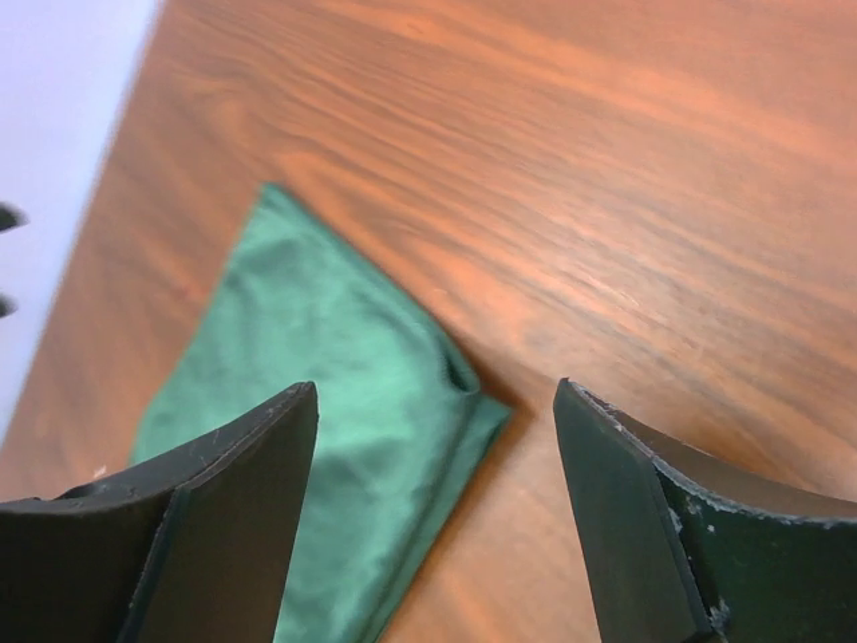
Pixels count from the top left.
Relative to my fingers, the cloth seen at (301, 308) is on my left.
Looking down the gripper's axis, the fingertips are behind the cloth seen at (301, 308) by 13 cm.
